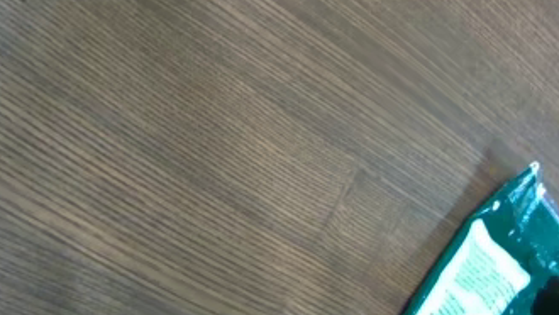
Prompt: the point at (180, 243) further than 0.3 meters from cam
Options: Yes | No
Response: No

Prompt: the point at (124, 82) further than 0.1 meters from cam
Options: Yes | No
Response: Yes

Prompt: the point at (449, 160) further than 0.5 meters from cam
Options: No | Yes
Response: No

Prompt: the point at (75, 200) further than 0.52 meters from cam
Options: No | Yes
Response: No

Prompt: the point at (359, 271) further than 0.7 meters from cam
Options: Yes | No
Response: No

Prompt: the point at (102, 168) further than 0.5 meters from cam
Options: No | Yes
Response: No

